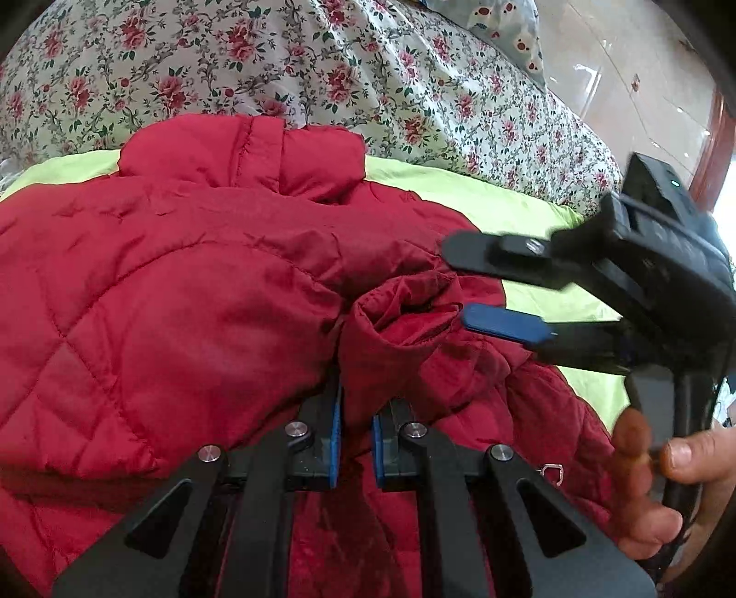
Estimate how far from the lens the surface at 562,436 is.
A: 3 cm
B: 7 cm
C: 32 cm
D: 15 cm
D

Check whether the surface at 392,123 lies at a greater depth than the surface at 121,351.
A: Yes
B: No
A

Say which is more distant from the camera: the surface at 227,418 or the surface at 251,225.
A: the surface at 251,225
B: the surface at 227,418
A

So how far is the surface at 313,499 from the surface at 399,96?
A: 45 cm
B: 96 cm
A

